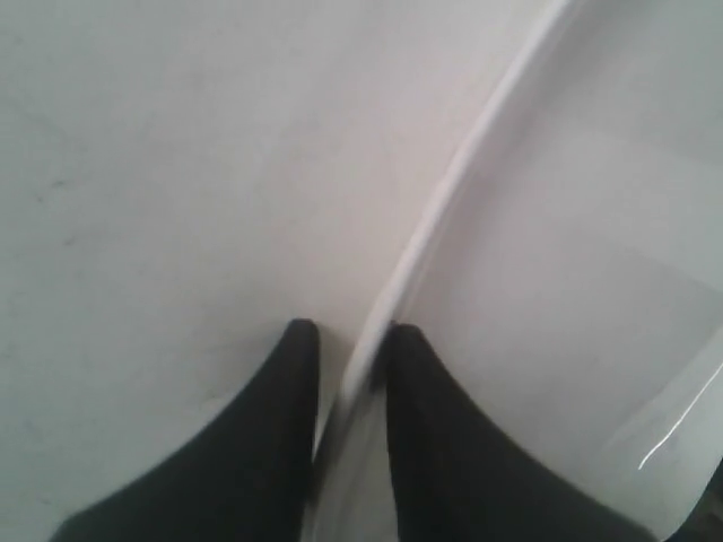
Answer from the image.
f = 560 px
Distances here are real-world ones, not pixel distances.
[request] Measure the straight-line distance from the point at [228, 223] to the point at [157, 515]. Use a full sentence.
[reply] The distance of the point at [228, 223] from the point at [157, 515] is about 2.0 inches.
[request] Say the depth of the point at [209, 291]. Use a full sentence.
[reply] From where the picture was taken, the point at [209, 291] is about 4.0 inches away.
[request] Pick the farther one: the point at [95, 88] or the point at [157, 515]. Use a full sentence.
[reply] Between the point at [95, 88] and the point at [157, 515], the more distant from the lens is the point at [95, 88].
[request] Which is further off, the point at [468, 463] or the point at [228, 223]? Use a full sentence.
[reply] In terms of distance to the camera, between the point at [468, 463] and the point at [228, 223] the larger belongs to the point at [228, 223].
